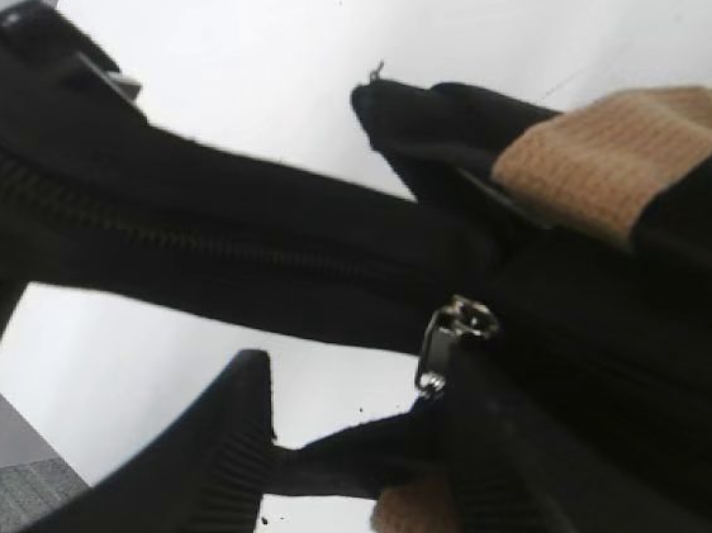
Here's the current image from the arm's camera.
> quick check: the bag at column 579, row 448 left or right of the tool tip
Right.
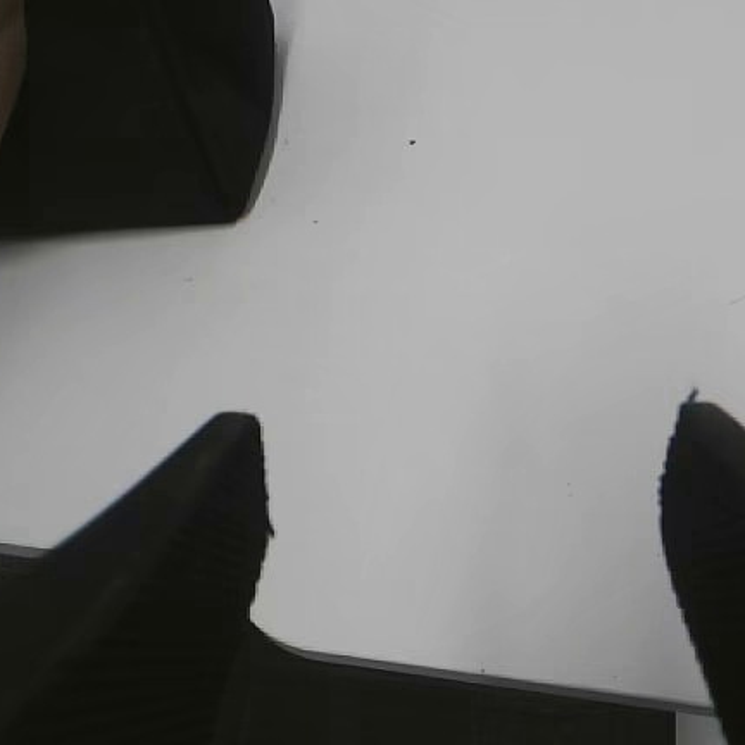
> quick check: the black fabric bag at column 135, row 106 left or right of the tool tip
Left.
